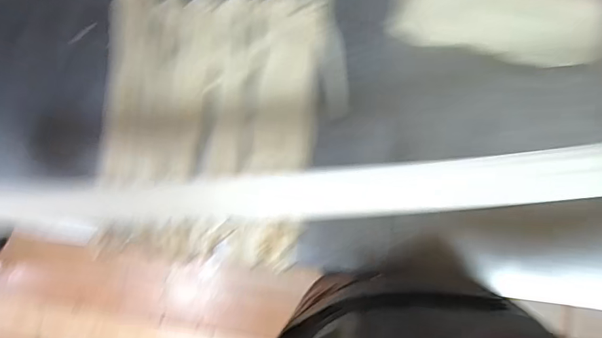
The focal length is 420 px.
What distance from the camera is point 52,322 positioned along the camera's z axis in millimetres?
1390

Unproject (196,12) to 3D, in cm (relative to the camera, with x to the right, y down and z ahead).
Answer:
(-14.3, -21.3, 56.1)

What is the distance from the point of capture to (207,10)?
0.560m

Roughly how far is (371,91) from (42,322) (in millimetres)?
1457

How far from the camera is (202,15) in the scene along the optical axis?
0.560m

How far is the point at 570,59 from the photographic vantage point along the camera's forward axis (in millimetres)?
511

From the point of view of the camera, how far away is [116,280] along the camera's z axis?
1400 mm

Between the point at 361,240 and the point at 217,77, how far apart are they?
282 mm

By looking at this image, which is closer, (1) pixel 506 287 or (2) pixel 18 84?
(1) pixel 506 287

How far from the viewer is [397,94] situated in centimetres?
54.5

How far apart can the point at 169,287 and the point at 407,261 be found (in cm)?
107.6

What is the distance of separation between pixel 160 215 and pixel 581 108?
1.733 ft

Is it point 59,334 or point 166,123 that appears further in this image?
point 59,334

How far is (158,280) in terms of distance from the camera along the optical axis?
4.554 feet

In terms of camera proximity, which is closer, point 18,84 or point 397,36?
point 397,36

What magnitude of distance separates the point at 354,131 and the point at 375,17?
145 mm

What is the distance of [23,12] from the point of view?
0.571 metres

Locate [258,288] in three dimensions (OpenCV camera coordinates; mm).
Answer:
(-146, 405, 1396)

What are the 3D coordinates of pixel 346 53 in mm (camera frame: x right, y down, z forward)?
(56, -147, 543)

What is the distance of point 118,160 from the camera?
553mm

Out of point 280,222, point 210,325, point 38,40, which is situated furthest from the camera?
point 210,325

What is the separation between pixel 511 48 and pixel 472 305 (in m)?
0.339

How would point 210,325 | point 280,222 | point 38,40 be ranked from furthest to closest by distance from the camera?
point 210,325 → point 38,40 → point 280,222
